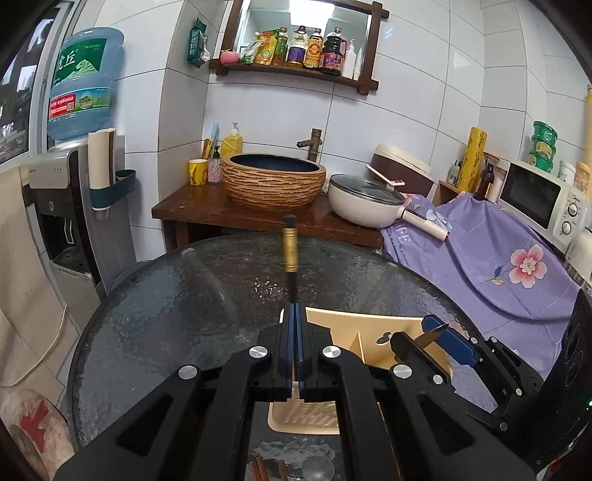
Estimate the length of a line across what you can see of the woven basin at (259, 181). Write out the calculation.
Actual size ≈ 33.4 cm
Opposite edges: (223, 176), (320, 189)
Apparent size = √((320 − 223)² + (189 − 176)²) = 98 px
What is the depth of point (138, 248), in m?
0.804
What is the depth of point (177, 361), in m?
0.260
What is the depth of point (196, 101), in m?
0.771
